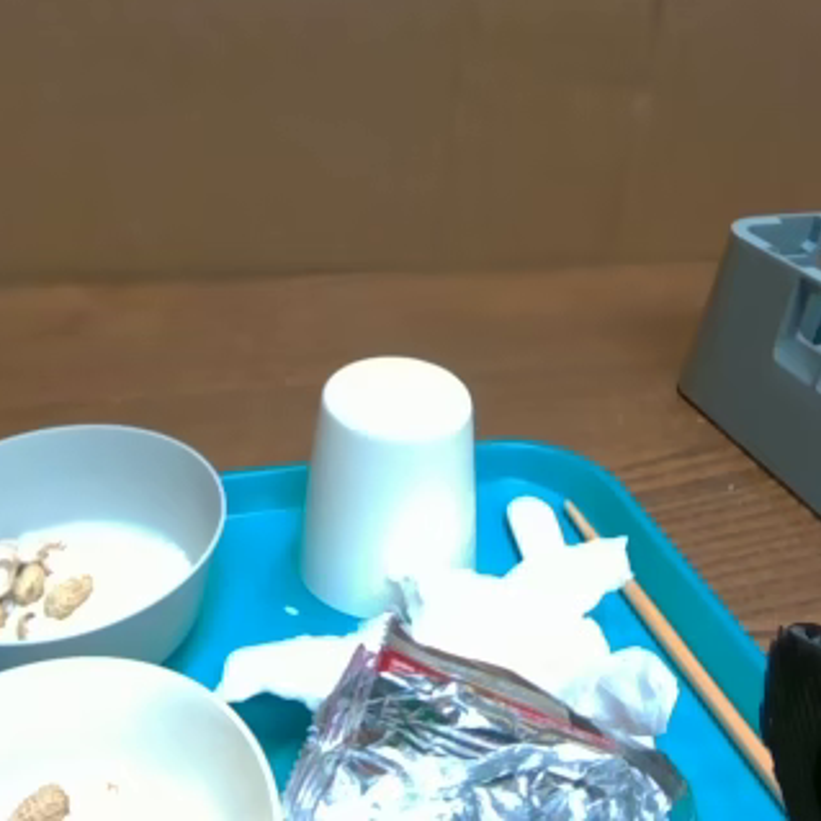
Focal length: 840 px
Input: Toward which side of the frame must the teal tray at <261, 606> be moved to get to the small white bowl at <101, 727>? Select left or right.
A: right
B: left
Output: B
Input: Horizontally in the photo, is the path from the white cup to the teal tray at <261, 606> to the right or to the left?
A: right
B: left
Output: B
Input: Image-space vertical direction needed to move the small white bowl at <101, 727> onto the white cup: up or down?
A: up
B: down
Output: A
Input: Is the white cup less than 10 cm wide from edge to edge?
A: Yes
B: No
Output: A
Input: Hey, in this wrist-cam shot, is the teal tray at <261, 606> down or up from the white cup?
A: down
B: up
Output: A
